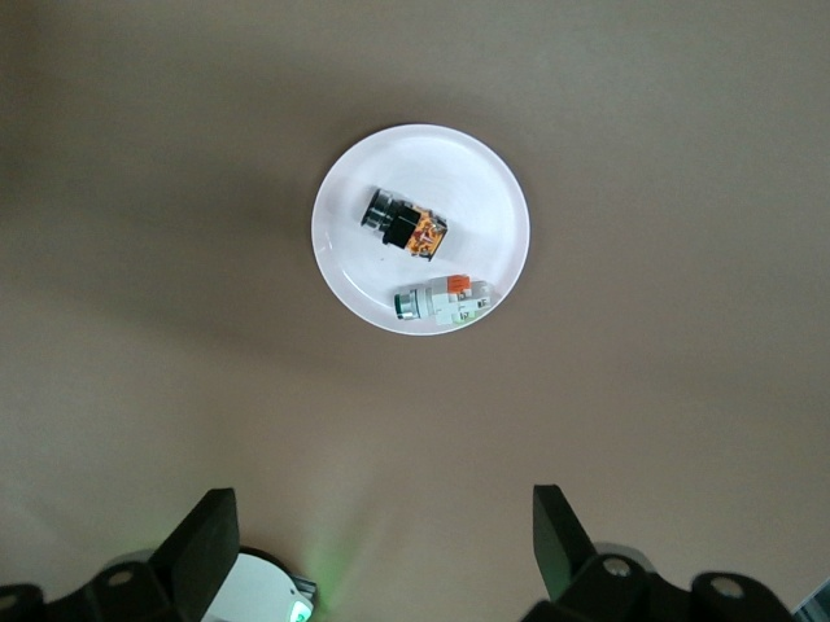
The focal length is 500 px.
What's the range from the camera to the white plate, in cm? A rough figure will do.
Answer:
about 41 cm
What does the white plate measure across, in cm? A rough figure will do.
Answer:
about 18 cm
